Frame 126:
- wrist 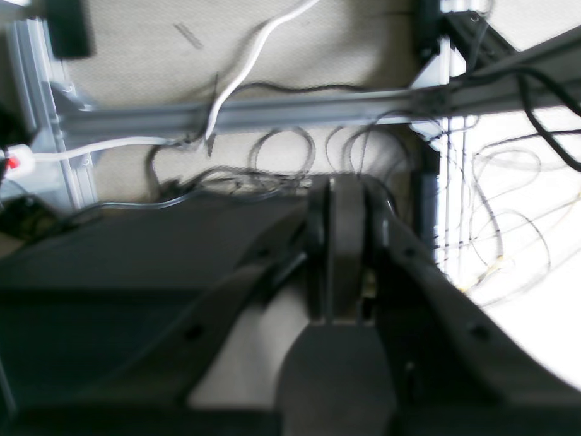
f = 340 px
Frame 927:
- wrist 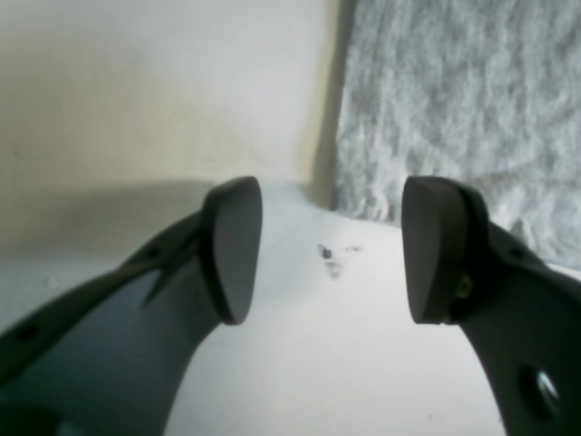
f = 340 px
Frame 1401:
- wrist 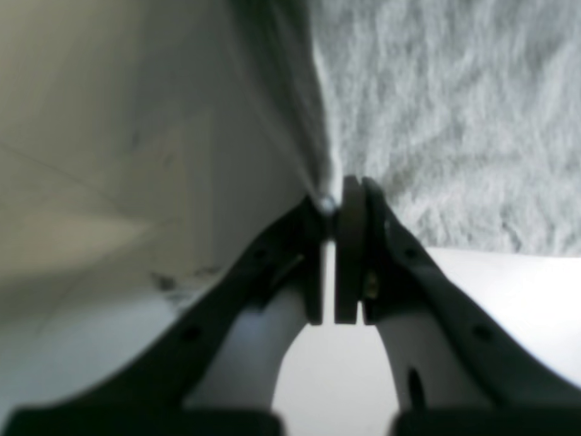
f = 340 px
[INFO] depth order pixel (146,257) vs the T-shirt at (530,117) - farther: the T-shirt at (530,117)
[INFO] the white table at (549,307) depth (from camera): 5 inches
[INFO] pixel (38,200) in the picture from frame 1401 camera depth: 3 inches
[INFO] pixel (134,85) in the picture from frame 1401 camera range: 3 inches
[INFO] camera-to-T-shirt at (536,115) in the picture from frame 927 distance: 4 inches
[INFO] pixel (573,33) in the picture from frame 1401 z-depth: 5 inches
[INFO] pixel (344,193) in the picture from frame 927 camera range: 4 inches
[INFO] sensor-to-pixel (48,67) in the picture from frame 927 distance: 3 inches
